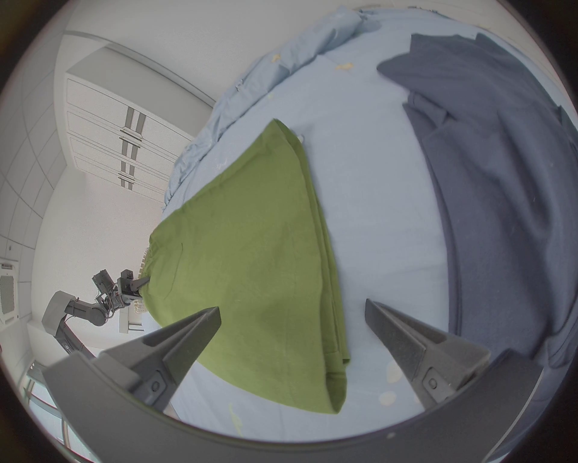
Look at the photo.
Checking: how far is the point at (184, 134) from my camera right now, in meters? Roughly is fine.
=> 1.00 m
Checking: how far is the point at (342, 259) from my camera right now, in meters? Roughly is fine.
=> 0.10 m
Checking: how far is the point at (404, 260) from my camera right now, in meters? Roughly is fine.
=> 0.08 m
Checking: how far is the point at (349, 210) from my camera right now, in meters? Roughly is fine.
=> 0.11 m
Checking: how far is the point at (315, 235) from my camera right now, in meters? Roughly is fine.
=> 0.11 m
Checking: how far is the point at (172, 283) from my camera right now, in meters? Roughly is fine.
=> 0.25 m
